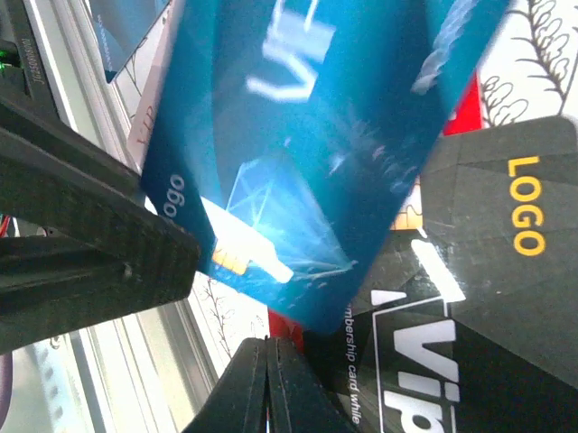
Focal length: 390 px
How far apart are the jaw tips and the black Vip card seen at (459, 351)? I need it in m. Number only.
0.04

